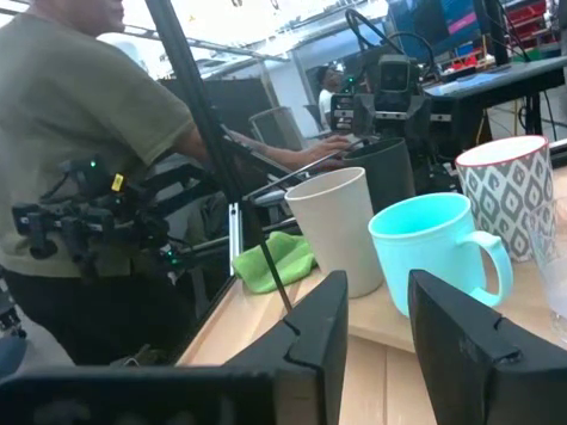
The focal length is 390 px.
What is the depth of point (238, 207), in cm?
79.2
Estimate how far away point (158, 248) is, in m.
0.89
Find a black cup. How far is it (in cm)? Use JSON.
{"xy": [382, 156], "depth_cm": 42.1}
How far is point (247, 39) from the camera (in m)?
4.42
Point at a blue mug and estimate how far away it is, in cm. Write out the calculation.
Pixel: (427, 239)
Endpoints: (385, 274), (497, 237)
Size in the image = sqrt((497 - 385)^2 + (274 - 237)^2) = 118 px
Physical size ≈ 9.3 cm
Distance from the camera = focal length * physical size / size in the image = 390 * 9.3 / 118 = 30.7 cm
